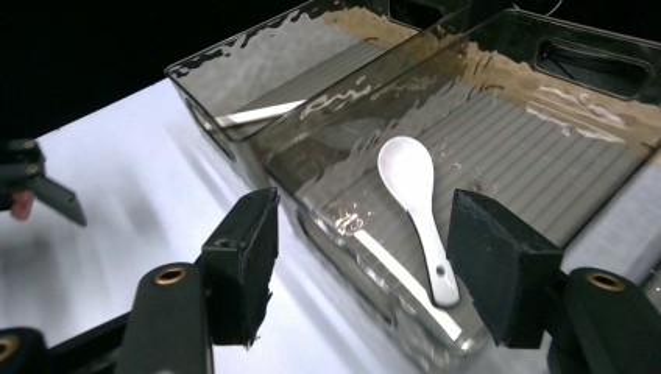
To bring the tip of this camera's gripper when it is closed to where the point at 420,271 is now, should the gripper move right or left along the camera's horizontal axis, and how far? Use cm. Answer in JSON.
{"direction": "right", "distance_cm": 5.2}

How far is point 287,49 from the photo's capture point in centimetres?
39.2

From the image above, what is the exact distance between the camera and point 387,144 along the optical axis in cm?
28.0

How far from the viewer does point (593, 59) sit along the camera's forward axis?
26.2cm

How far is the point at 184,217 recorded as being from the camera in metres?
0.297

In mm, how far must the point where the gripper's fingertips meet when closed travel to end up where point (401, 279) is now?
134

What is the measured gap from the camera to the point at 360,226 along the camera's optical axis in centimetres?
26.0

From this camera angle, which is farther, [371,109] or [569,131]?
[569,131]

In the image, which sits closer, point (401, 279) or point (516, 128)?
point (401, 279)

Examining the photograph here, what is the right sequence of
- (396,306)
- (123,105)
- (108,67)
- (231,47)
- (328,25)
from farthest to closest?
(108,67) > (123,105) > (328,25) > (231,47) > (396,306)

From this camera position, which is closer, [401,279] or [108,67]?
[401,279]

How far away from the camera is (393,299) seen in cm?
14.8

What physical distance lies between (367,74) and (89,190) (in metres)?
0.297

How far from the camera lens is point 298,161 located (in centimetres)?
25.1

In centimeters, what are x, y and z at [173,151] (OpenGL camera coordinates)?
(-16.6, 3.7, -35.9)

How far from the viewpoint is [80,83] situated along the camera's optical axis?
46.8 cm

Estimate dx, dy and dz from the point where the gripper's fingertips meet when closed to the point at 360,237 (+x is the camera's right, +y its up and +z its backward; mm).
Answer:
(14, -31, -141)

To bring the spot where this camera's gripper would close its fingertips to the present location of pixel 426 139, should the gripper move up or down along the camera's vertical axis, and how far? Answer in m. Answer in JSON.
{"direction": "up", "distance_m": 0.050}

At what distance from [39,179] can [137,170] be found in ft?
0.396

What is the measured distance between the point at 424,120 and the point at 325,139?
0.351 ft

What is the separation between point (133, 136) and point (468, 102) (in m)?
0.370

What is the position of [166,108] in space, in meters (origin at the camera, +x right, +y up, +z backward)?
(-0.203, 0.098, -0.419)

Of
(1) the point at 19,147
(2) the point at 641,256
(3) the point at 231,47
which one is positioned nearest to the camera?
(2) the point at 641,256

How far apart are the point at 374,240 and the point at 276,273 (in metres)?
0.076

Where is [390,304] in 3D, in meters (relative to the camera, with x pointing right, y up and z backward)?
(0.028, -0.054, -0.155)

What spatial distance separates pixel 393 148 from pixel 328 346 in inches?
6.15

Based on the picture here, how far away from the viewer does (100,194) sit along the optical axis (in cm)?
33.6
